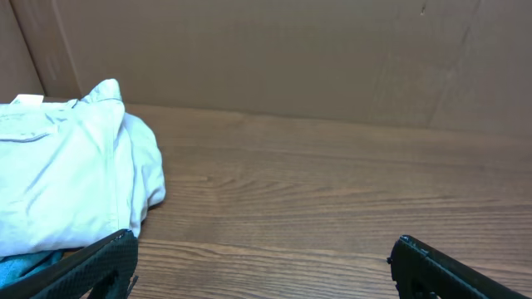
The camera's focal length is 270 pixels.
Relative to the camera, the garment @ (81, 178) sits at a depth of 27.6 centimeters.
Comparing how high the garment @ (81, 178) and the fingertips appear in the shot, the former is higher.
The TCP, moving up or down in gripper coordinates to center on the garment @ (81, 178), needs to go 7.5 centimeters down.
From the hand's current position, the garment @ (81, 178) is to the left.
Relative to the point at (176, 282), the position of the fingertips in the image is higher.
